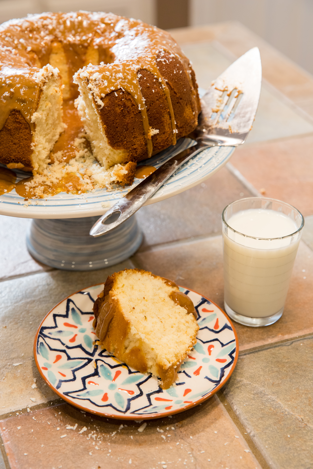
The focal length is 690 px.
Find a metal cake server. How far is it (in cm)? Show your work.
Pixel: (209, 132)
Edges: (98, 236), (261, 68)
Apparent size = sqrt((261 - 98)^2 + (236 - 68)^2) = 234 px
Real size ≈ 24.7 cm
Depth = focal length * real size / apparent size = 690 * 24.7 / 234 = 72.8 cm
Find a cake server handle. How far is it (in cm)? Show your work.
Pixel: (143, 191)
Edges: (91, 235), (213, 142)
Apparent size = sqrt((213 - 91)^2 + (235 - 142)^2) = 153 px
Real size ≈ 13.8 cm
Depth = focal length * real size / apparent size = 690 * 13.8 / 153 = 62.2 cm
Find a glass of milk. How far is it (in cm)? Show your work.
Pixel: (258, 258)
Edges: (252, 325), (265, 198)
Apparent size = sqrt((265 - 252)^2 + (325 - 198)^2) = 128 px
Real size ≈ 11.6 cm
Depth = focal length * real size / apparent size = 690 * 11.6 / 128 = 62.5 cm
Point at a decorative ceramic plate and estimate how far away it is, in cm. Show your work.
Pixel: (119, 379)
Edges: (35, 358), (233, 368)
Apparent size = sqrt((233 - 35)^2 + (368 - 358)^2) = 198 px
Real size ≈ 16.5 cm
Depth = focal length * real size / apparent size = 690 * 16.5 / 198 = 57.5 cm
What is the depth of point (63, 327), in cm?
61.1
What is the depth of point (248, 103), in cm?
74.2
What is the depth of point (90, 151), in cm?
70.6
